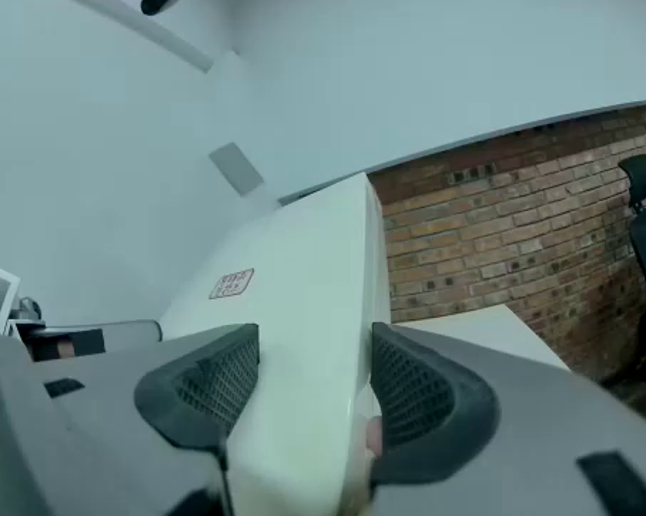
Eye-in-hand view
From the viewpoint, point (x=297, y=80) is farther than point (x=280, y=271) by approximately 627 millimeters.
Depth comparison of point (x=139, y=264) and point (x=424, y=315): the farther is point (x=424, y=315).
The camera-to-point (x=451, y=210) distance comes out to 838 millimeters.
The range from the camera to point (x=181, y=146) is 622 millimeters.
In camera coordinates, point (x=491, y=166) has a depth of 742 millimeters.
